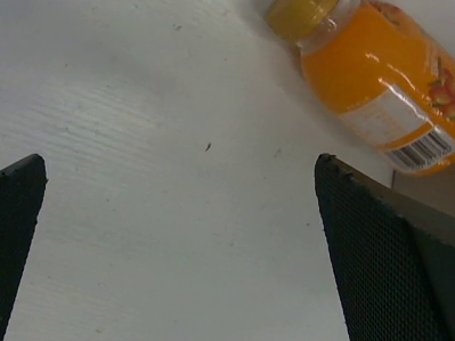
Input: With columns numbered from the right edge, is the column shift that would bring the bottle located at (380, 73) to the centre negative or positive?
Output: positive
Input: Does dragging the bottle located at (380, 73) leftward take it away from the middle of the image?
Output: no
